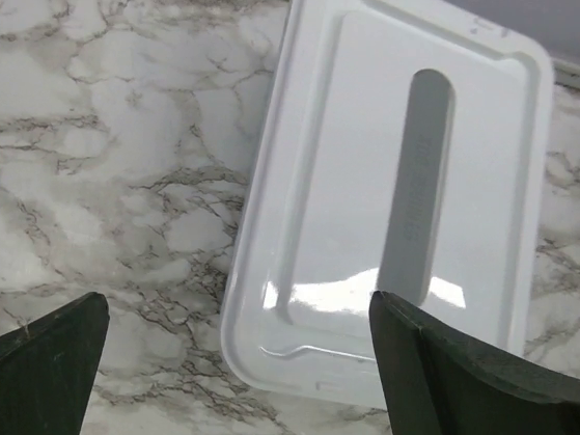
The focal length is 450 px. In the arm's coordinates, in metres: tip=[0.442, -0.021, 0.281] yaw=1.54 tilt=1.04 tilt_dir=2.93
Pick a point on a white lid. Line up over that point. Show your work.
White lid: pixel (409, 81)
Where the gripper would land: (166, 307)
Offset right in the image ≈ 0.143 m
Offset up in the image ≈ 0.150 m
Image right, in the arm's axes = (cos(yaw), sin(yaw)) = (cos(1.54), sin(1.54)) = (0.031, 1.000)
Image up, in the arm's axes = (-sin(yaw), cos(yaw)) = (-1.000, 0.031)
Move = offset right × image right + offset up × image up = 0.143 × (0.031, 1.000) + 0.150 × (-1.000, 0.031) = (-0.146, 0.148) m
Goal = tip + move = (0.442, -0.021) + (-0.146, 0.148) = (0.296, 0.127) m
Length of the move = √((-0.146)² + 0.148²) = 0.208 m
Lined up before the move (within 0.02 m)? 0.208 ≥ 0.02, so no
